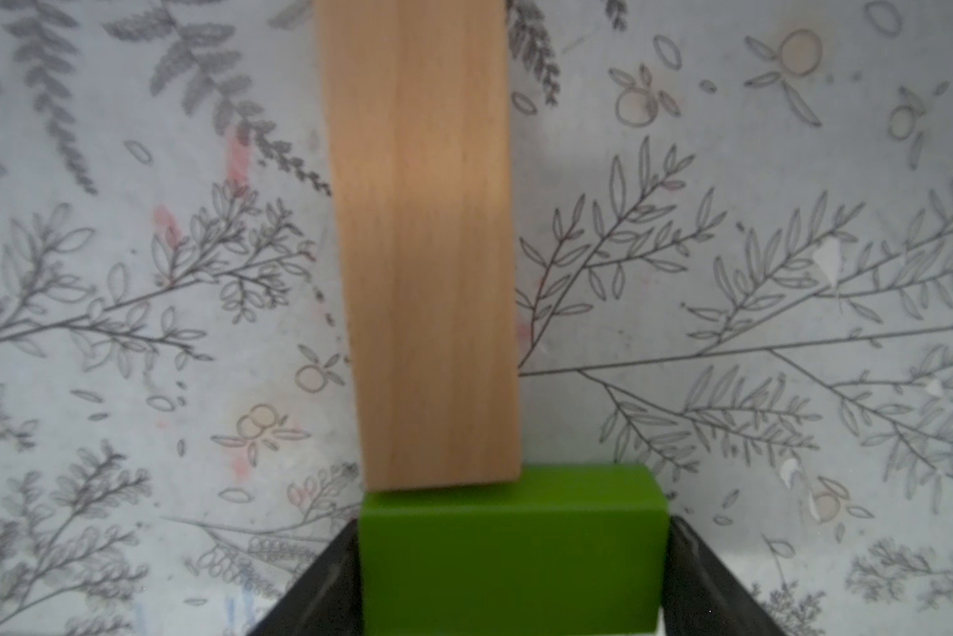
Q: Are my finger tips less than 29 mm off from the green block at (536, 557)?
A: yes
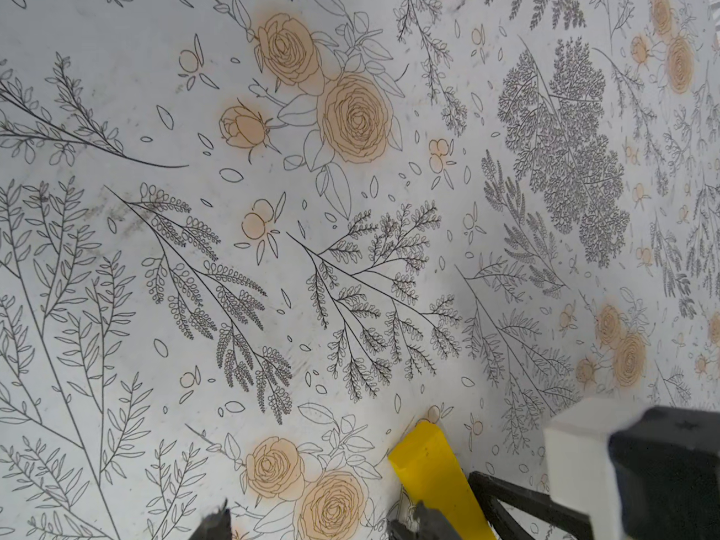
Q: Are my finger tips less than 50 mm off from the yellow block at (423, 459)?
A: no
